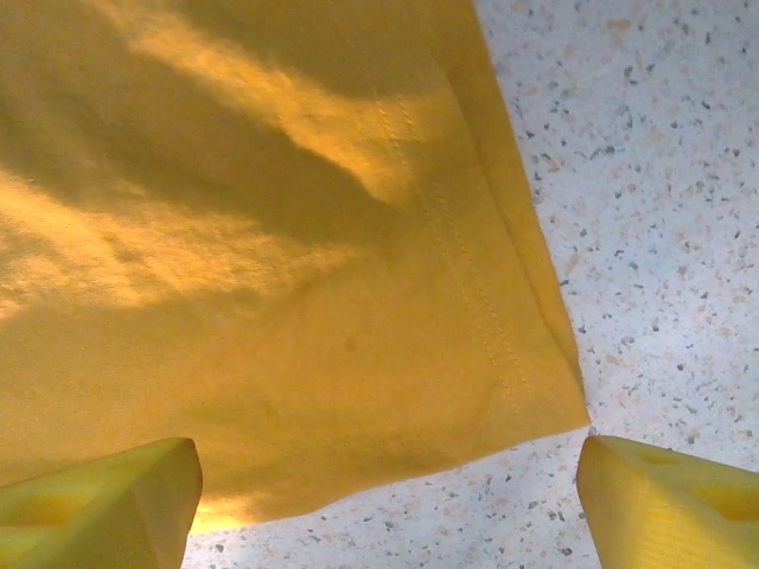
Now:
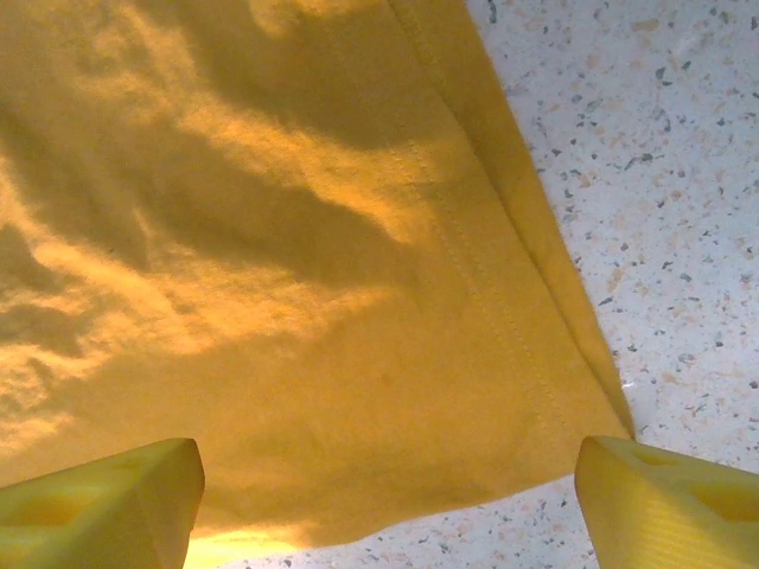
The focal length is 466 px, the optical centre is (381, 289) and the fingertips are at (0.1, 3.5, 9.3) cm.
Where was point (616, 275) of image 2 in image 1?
[573, 259]
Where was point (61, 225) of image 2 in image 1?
out of view
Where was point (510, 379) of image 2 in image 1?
[477, 347]
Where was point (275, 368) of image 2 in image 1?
[230, 327]
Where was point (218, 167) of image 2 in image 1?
[181, 101]
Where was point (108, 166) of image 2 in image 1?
[37, 86]
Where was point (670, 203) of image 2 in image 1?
[626, 195]
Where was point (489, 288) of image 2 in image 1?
[463, 255]
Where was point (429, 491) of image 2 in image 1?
[391, 458]
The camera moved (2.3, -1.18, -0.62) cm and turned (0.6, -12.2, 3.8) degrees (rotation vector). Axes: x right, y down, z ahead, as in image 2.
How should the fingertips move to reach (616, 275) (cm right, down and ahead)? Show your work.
In image 1: (573, 259)
Lens distortion: small
Without the rotation = (573, 259) rotated by (-0.6, 12.2, -3.8) degrees = (699, 243)
Shift in x = 699 − 616 = 83 px
Pixels from centre = 699 − 381 = 318 px
Depth = (focal length × move right − pixels from centre × move ahead) ÷ shift = (466 × 2.3 − 318 × (-0.62)) ÷ 83 = (1071.8 − (-197.16)) ÷ 83 = 1268.96 ÷ 83 = 15.3 cm
Right of the camera = (x − centre x) × depth ÷ focal length = (616 − 381) × 15.3 ÷ 466 = 7.7 cm
Down from the camera = (y − centre y) × depth ÷ focal length = (275 − 289) × 15.3 ÷ 466 = -0.5 cm
From the fingertips = (right, down, depth) − fingertips = (7.7, -0.5, 15.3) − (0.1, 3.5, 9.3) = (7.6, -4.0, 6.0) cm
If I closed now, would that point be between the fingertips? no
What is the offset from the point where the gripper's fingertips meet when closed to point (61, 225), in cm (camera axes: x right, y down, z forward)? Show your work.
In image 1: out of view, so can't triangulate
Estimated depth ≈ 17.7 cm
Right of the camera = (x − centre x) × depth ÷ focal length = (61 − 381) × 17.7 ÷ 466 = -12.2 cm
Down from the camera = (y − centre y) × depth ÷ focal length = (225 − 289) × 17.7 ÷ 466 = -2.4 cm
From the fingertips = (right, down, depth) − fingertips = (-12.2, -2.4, 17.7) − (0.1, 3.5, 9.3) = (-12.3, -5.9, 8.4) cm
If I closed now, would that point be between the fingertips? no
